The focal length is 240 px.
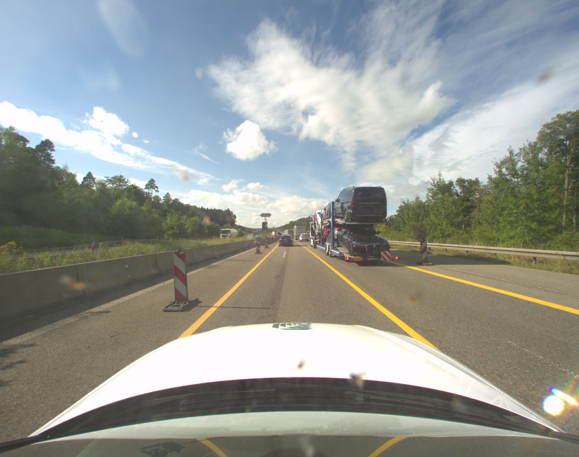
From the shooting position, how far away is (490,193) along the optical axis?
27751mm

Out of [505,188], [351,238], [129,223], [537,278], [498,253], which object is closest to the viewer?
[537,278]

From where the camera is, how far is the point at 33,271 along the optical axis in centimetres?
505

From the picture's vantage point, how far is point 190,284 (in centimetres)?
522

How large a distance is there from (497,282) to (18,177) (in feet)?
195

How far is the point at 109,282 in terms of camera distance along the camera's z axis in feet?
22.7

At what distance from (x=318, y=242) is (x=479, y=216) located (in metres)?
19.1

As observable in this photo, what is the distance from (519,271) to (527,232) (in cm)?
1754

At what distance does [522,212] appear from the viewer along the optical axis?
22.4 metres

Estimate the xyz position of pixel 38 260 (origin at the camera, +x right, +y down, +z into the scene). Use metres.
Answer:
(-6.62, 0.84, 6.25)

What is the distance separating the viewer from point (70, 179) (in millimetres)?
49375

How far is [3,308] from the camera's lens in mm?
4363

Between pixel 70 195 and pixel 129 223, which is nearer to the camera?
pixel 129 223

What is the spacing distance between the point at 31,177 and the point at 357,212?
57.1m

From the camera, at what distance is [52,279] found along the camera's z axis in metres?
5.40

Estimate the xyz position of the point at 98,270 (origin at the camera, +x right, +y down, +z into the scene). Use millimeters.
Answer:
(-5398, 1165, 6692)

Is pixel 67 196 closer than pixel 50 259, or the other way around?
pixel 50 259

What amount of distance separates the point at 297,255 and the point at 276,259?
2385 mm

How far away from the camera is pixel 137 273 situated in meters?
8.24

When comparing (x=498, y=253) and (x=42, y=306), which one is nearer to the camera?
(x=42, y=306)

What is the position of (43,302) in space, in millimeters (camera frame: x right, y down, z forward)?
(-5256, 1561, 5043)

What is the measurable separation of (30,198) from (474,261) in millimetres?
57280

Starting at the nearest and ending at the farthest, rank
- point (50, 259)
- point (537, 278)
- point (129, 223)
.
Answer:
point (50, 259)
point (537, 278)
point (129, 223)
